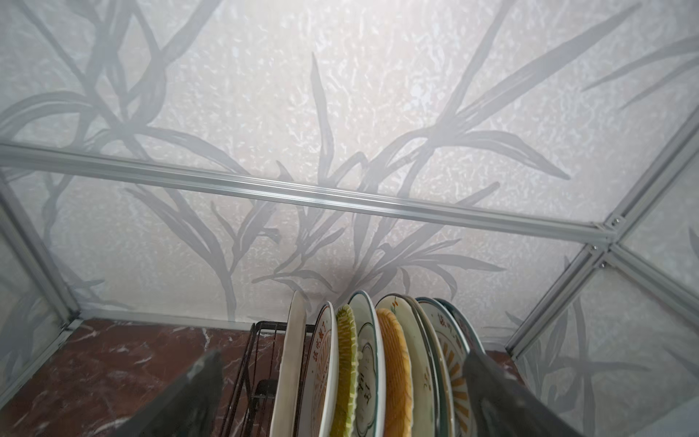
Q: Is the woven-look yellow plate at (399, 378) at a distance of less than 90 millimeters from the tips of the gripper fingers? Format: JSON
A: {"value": false}
